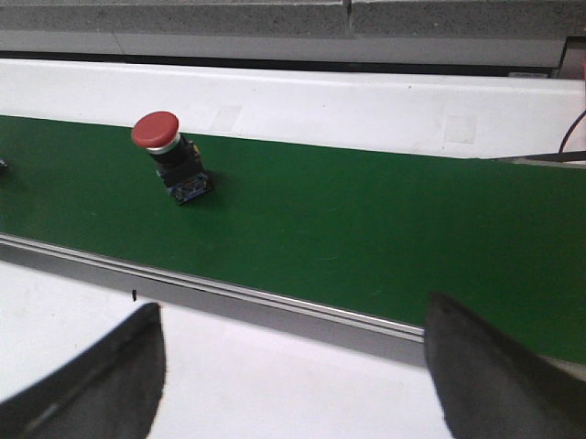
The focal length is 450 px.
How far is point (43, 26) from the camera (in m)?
0.668
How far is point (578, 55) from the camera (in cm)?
46.5
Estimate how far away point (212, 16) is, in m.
0.554
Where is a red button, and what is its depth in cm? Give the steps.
Pixel: (156, 130)
Edges: (132, 129), (178, 129)
Apparent size = 178 - 132 = 46 px
True size ≈ 3.4 cm
Distance = focal length · true size / apparent size = 450 · 3.4 / 46 = 33.3 cm
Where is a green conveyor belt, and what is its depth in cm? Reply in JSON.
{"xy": [349, 229], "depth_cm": 33.9}
